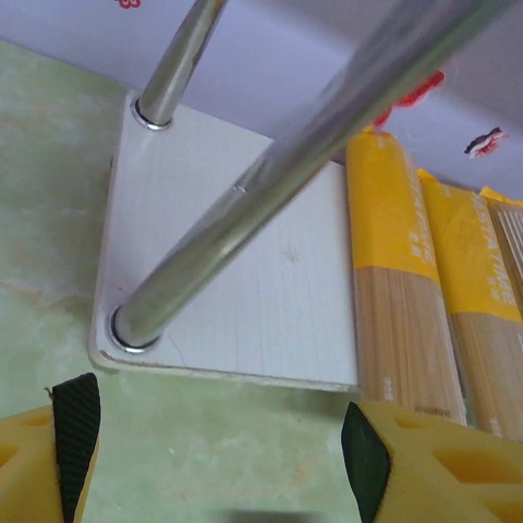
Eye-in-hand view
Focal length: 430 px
1. Work out how far the gripper fingertips are from the post at <155, 108>. Round it.
24 cm
